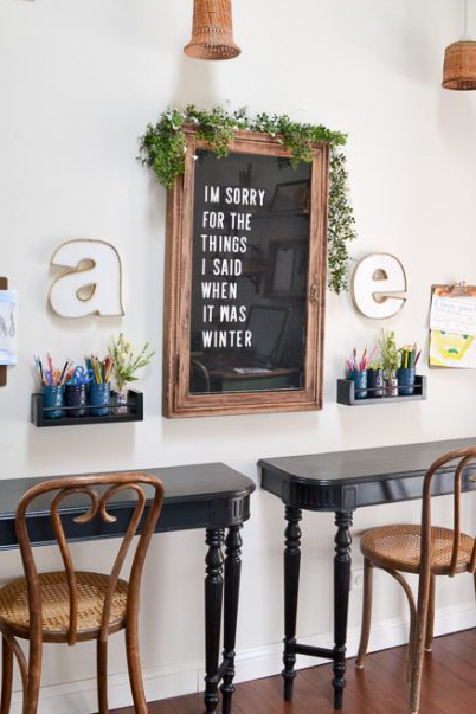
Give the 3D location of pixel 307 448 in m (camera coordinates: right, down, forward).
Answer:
(0.27, 0.36, 3.13)

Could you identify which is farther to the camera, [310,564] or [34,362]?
[310,564]

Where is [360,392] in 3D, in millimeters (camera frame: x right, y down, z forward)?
(480, 138, 3107)

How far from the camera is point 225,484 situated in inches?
102

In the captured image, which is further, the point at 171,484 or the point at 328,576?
the point at 328,576

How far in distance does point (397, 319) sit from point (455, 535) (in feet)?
3.08

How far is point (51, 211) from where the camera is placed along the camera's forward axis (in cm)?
260

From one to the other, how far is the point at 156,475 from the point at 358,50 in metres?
1.85

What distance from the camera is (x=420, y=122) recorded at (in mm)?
3289

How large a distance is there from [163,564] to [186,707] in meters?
0.49

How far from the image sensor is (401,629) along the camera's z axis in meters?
3.37

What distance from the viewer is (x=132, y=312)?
2.75m

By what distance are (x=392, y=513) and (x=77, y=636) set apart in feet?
5.12

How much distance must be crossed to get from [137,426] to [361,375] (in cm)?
92

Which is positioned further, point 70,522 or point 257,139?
point 257,139

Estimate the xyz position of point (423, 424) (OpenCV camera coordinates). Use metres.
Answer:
(0.79, 0.29, 3.41)

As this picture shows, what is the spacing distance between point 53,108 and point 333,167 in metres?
1.10

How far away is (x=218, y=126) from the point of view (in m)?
2.73

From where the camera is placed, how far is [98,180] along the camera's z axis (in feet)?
8.73

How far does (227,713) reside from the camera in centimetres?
275

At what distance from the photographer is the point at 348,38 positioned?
3.08 metres
